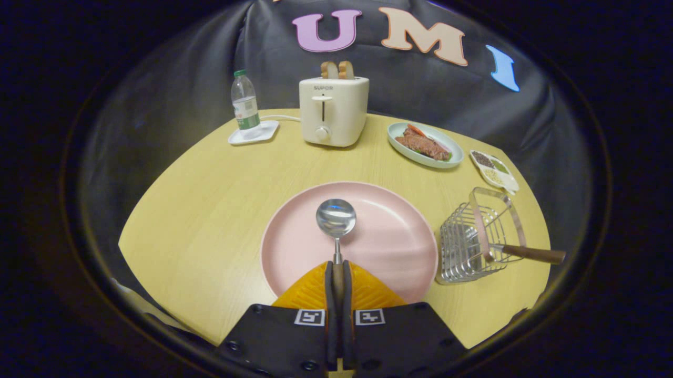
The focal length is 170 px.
Q: Depth to the pink plate at (389, 236), please. I need it in m.
A: approximately 0.22 m
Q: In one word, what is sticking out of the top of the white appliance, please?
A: Bread
Q: How far does the spoon at (336, 218) sit from the pink plate at (389, 236), in m?
A: approximately 0.08 m
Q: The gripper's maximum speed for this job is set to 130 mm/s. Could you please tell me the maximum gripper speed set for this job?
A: The maximum gripper speed is set to 130 mm/s.
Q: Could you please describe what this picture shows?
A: A gripper holds a spoon over a pink plate on a light wooden table, with a toaster, a bottle, a dish of food, a small sectioned dish and a wire basket around it.
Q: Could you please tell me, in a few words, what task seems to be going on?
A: Moving a spoon at a table
Q: For this photo, is the cream toaster at (333, 110) or the spoon at (336, 218) closer to the camera?
A: the spoon
